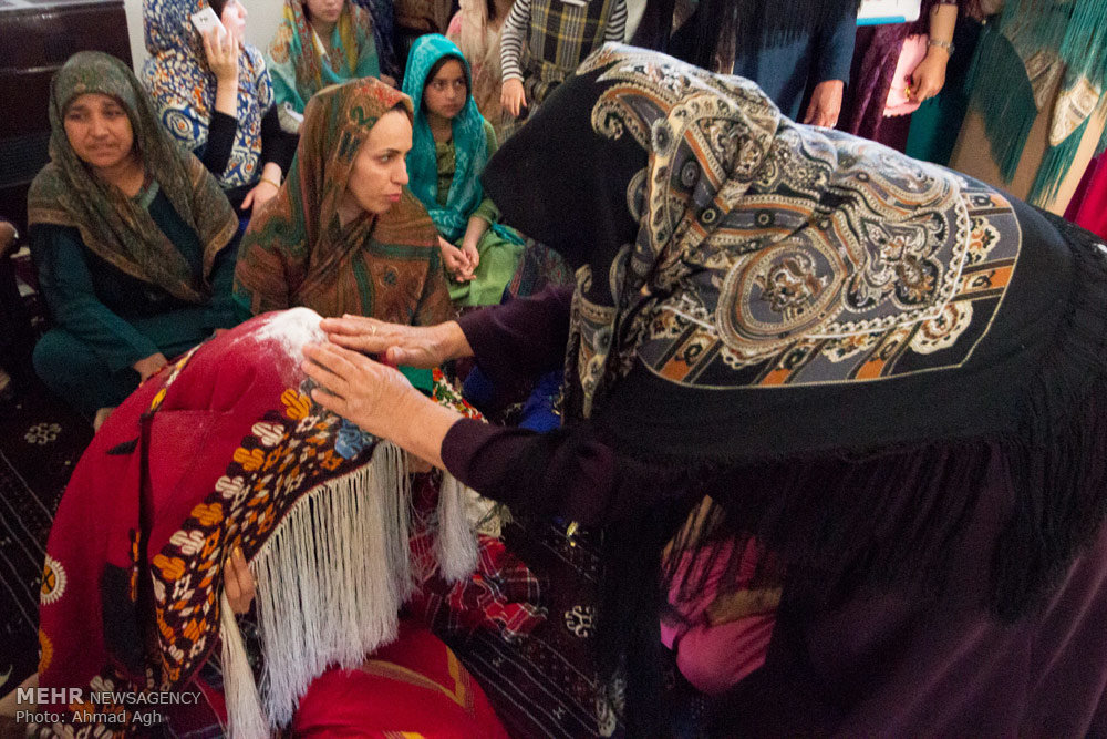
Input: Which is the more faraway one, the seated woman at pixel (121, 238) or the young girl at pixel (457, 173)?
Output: Probably the young girl.
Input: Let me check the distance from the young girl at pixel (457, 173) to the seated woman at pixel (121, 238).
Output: roughly 0.87 meters
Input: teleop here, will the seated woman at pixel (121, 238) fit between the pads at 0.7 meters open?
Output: Yes
